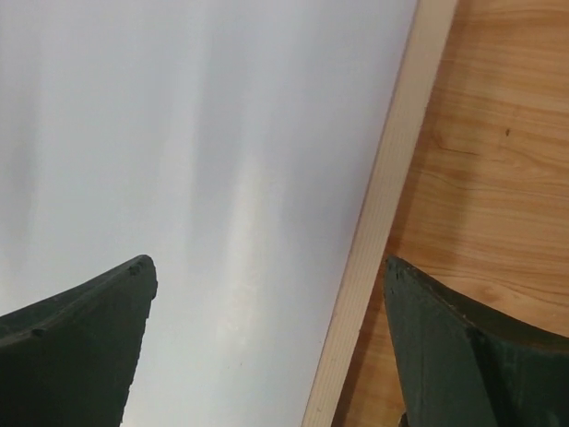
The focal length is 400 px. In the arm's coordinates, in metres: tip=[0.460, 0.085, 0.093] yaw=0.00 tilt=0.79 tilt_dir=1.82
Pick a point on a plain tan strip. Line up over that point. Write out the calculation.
Plain tan strip: pixel (412, 94)
Where the gripper would land: (304, 235)
Gap right in the picture: about 0.056 m
Gap up in the picture: about 0.074 m
Picture right, in the arm's axes = (cos(yaw), sin(yaw)) = (cos(0.00), sin(0.00)) = (1.000, 0.000)
Picture up, in the arm's axes = (-sin(yaw), cos(yaw)) = (0.000, 1.000)
Move = gap right * picture right + gap up * picture up = 0.056 * (1.000, 0.000) + 0.074 * (0.000, 1.000) = (0.056, 0.074) m
New position = tip + move = (0.460, 0.085) + (0.056, 0.074) = (0.516, 0.159) m
Distance to move = sqrt(0.056^2 + 0.074^2) = 0.093 m
Lined up to begin with (within 0.02 m)? 0.093 >= 0.02, so no
